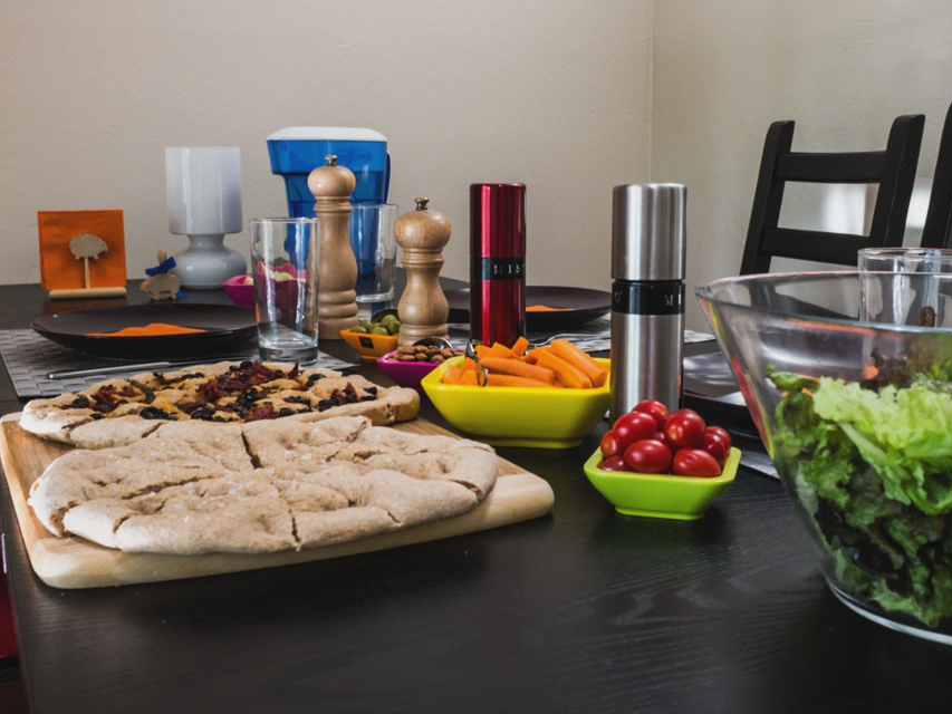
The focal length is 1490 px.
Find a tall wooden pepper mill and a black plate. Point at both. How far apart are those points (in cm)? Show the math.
Tall wooden pepper mill: pixel (335, 248), depth ≈ 169.1 cm
Black plate: pixel (151, 347), depth ≈ 156.2 cm
Offset in the image plane ≈ 21.2 cm
Depth offset = 169.1 - 156.2 = 12.9 cm
Distance = sqrt(offset in the image plane^2 + depth offset^2) = sqrt(21.2^2 + 12.9^2) = 24.8 cm
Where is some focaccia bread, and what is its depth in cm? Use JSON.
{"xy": [261, 486], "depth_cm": 108.8}
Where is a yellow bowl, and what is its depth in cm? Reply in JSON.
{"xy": [519, 412], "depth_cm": 122.4}
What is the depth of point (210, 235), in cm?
222.7
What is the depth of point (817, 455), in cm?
94.7
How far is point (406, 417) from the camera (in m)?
1.311
